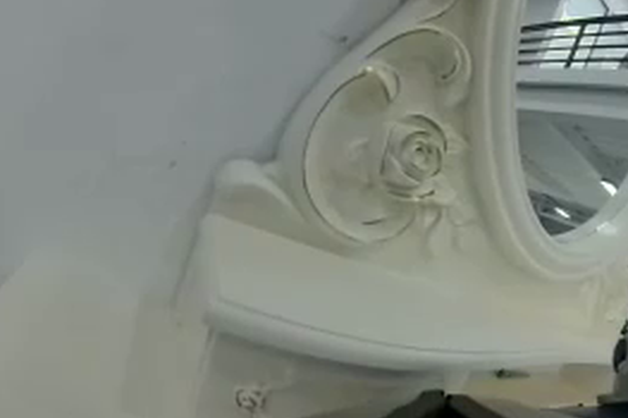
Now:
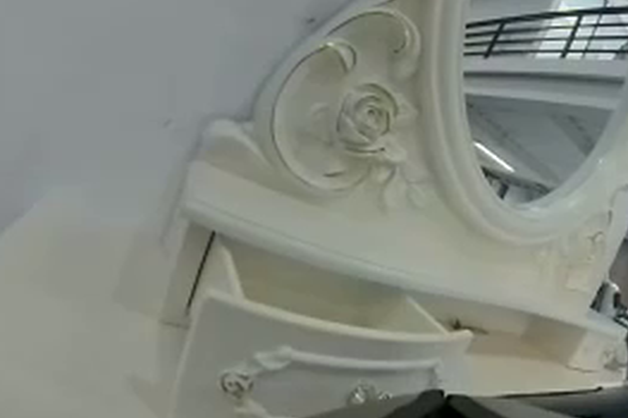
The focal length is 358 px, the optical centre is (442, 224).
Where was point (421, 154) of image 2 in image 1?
[469, 191]
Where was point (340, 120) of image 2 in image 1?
[384, 161]
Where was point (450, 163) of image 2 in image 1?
[500, 200]
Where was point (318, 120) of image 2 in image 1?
[357, 160]
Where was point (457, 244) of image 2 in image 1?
[503, 287]
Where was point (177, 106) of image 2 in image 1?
[185, 145]
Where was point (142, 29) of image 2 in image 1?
[138, 51]
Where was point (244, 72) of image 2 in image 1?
[265, 102]
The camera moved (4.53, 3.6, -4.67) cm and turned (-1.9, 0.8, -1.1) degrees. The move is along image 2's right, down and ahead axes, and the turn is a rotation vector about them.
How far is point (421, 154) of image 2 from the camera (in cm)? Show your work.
Match in image 1: (469, 191)
Lens distortion: small
Corrected for the turn = (469, 191) rotated by (1.9, -0.8, 1.1) degrees = (465, 180)
Disparity in x = 465 - 421 = 44 px
Pixels from centre = 465 - 442 = 23 px
Depth = (focal length · move right - pixels from centre · move ahead) / disparity = (358 · 4.53 - 23 · (-4.67)) / 44 = (1621.74 - (-107.41)) / 44 = 1729.15 / 44 = 39.3 cm
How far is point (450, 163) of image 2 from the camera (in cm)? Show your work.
Match in image 1: (500, 200)
Lens distortion: small
Corrected for the turn = (500, 200) rotated by (1.9, -0.8, 1.1) degrees = (496, 189)
Disparity in x = 496 - 450 = 46 px
Pixels from centre = 496 - 442 = 54 px
Depth = (focal length · move right - pixels from centre · move ahead) / disparity = (358 · 4.53 - 54 · (-4.67)) / 46 = (1621.74 - (-252.18)) / 46 = 1873.92 / 46 = 40.7 cm
